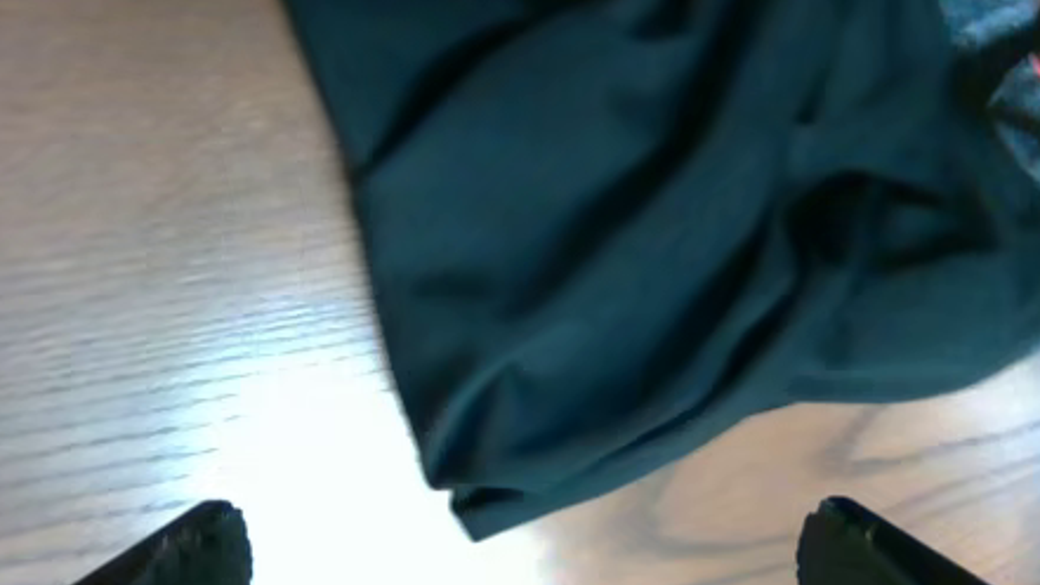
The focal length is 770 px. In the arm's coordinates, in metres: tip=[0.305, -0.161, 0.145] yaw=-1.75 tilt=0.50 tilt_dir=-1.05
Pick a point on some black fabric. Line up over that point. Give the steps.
Black fabric: at (703, 227)
Spot straight below the gripper: (333, 307)
Error right in the picture ≈ 0.128 m
Error up in the picture ≈ 0.023 m
Picture right, in the arm's axes = (cos(yaw), sin(yaw)) = (cos(-1.75), sin(-1.75)) = (-0.178, -0.984)
Picture up, in the arm's axes = (-sin(yaw), cos(yaw)) = (0.984, -0.178)
Move = error right × picture right + error up × picture up = 0.128 × (-0.178, -0.984) + 0.023 × (0.984, -0.178) = (0.000, -0.130) m
New position = tip + move = (0.305, -0.161) + (0.000, -0.130) = (0.305, -0.291) m
Distance to move = √(0.000² + (-0.130)²) = 0.130 m
Lined up already (within 0.02 m)? 0.130 ≥ 0.02, so no
